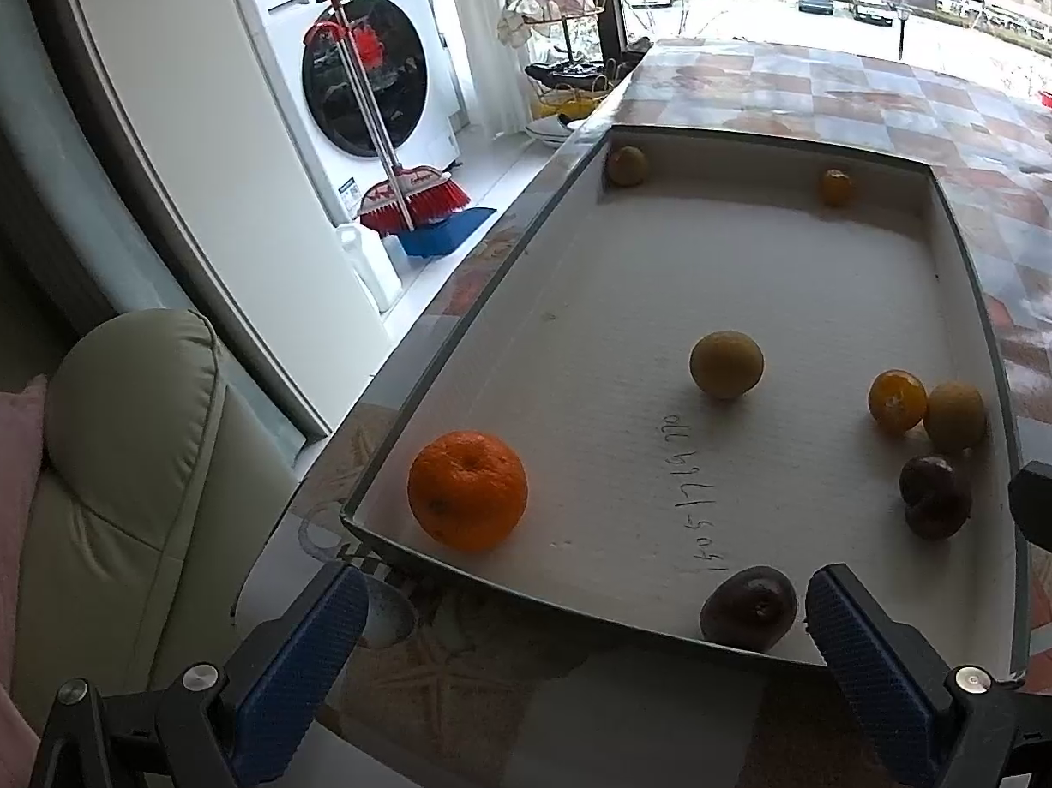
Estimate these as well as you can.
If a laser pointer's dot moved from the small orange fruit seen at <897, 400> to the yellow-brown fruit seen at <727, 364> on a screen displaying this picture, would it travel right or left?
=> Left.
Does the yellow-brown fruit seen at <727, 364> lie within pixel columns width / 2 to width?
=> Yes.
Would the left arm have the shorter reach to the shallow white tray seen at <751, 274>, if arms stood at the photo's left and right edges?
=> No.
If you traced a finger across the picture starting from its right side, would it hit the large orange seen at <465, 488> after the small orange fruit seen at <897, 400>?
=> Yes.
